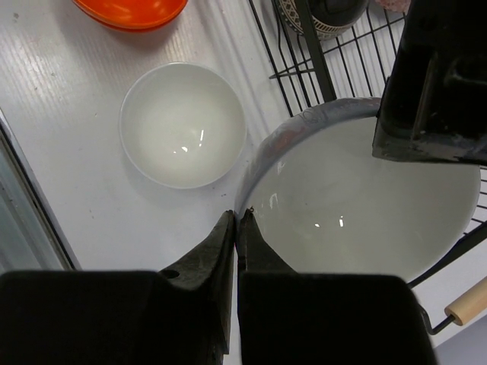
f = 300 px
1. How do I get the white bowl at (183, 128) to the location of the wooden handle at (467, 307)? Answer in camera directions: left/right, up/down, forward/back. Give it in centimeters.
27.2 cm right, 17.4 cm down, 7.2 cm back
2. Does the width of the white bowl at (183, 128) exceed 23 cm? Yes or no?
no
